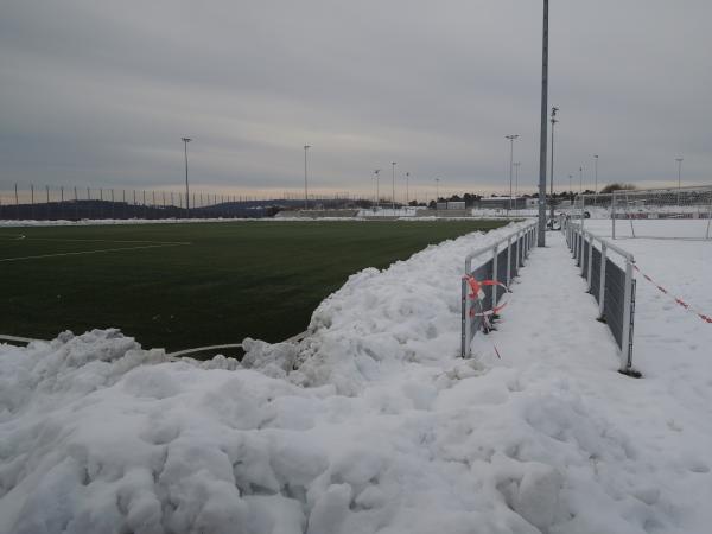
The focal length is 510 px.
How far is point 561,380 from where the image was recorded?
4.21 m

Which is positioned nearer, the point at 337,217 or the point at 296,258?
the point at 296,258

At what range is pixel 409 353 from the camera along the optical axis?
5.47 metres

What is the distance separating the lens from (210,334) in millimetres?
6797

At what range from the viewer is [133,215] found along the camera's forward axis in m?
71.0

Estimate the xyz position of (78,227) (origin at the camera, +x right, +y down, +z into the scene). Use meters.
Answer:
(-23.89, -3.43, 44.00)

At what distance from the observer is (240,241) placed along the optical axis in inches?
957

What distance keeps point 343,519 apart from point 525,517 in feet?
3.12

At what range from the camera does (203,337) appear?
6.61 m

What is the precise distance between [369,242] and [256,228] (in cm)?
1914

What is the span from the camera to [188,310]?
27.0ft

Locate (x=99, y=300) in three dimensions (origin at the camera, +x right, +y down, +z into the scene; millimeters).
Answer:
(-4554, 599, 9047)

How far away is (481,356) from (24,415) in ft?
14.0

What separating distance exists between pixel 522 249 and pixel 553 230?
22.5 metres

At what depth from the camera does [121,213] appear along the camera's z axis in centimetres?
6912

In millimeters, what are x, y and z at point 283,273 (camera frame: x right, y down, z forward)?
(-1802, 161, 12602)

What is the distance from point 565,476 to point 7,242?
1057 inches

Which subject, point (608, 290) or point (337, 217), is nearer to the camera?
point (608, 290)

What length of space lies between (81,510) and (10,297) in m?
8.76

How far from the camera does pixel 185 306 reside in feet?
27.9

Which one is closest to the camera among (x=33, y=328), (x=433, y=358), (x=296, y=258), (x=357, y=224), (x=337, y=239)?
(x=433, y=358)

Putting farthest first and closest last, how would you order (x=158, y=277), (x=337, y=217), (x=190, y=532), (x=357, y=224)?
(x=337, y=217), (x=357, y=224), (x=158, y=277), (x=190, y=532)

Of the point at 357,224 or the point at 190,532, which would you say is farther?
the point at 357,224
